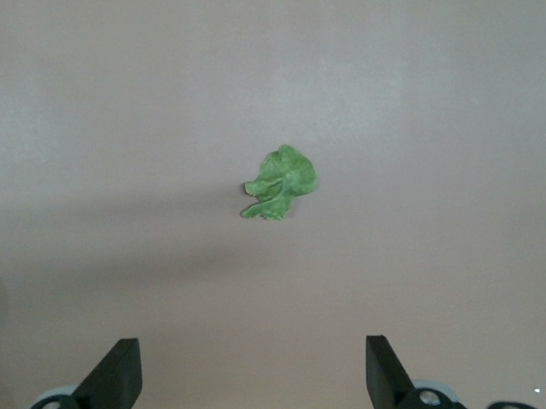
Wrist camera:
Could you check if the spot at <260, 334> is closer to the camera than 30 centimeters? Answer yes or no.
No

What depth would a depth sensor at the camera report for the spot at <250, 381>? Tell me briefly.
Maybe 64.2 centimeters.

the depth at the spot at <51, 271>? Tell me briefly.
Looks like 60.5 centimeters.

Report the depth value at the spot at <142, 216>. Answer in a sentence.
The depth is 59.5 centimeters.

